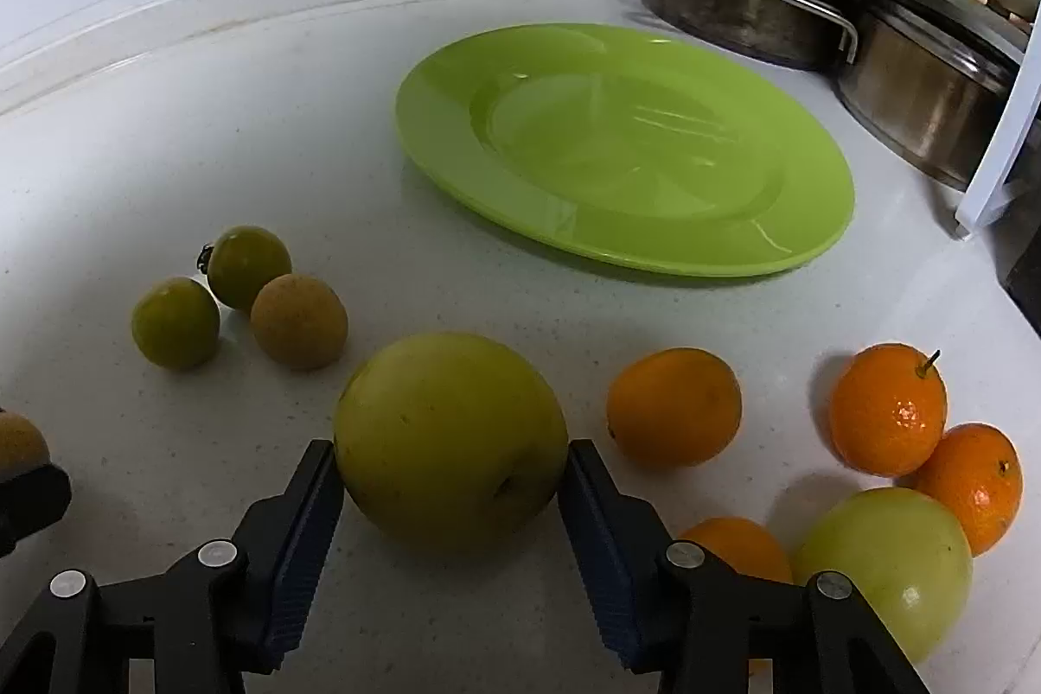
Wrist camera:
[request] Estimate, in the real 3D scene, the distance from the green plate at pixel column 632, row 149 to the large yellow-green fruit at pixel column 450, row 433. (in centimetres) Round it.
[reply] Best guess: 18 centimetres.
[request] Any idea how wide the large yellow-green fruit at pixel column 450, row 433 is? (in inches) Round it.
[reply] Looks like 2 inches.
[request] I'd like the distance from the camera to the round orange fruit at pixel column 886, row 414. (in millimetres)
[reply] 107 millimetres.
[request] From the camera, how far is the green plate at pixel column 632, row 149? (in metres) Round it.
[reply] 0.23 metres.
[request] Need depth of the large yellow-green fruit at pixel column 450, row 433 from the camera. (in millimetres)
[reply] Looks like 94 millimetres.
